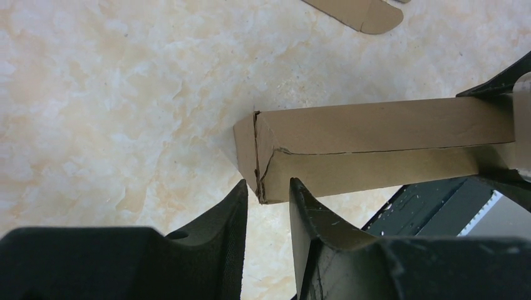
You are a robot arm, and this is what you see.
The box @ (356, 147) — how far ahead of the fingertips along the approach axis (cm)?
1.8
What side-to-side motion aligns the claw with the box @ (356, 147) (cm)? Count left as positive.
-4.9
